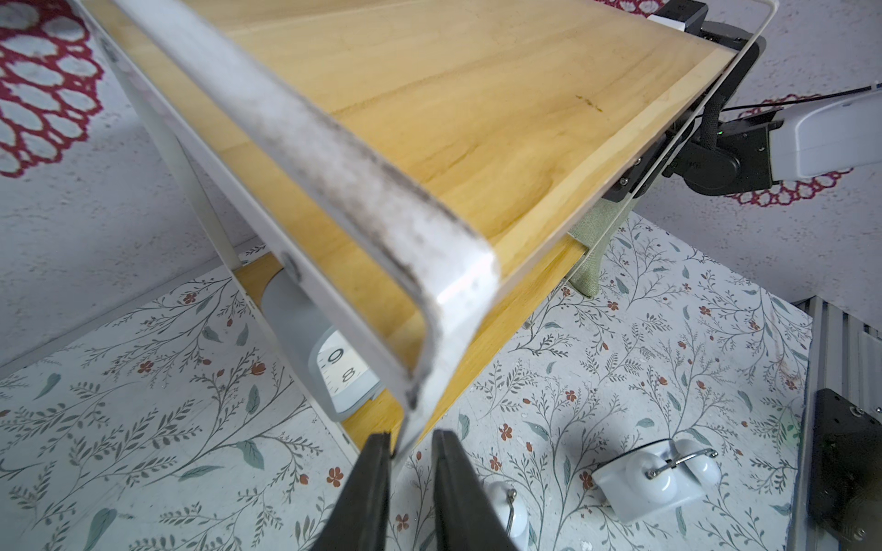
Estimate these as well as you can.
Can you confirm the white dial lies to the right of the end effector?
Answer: No.
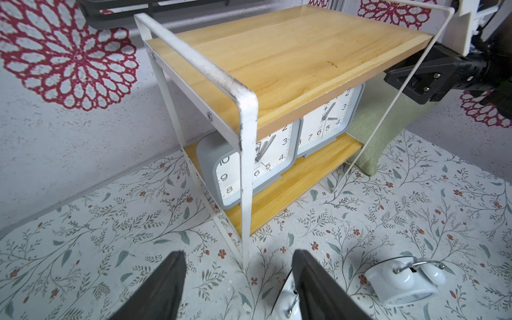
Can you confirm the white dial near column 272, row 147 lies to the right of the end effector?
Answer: Yes.
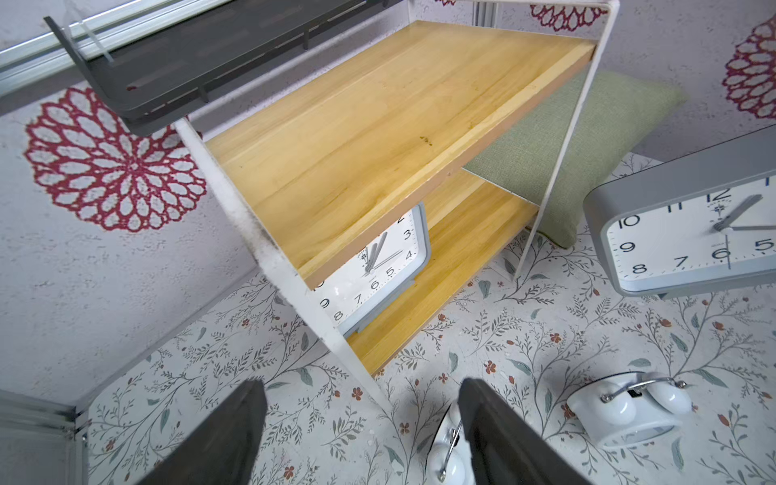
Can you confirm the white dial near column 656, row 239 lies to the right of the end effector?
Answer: Yes.
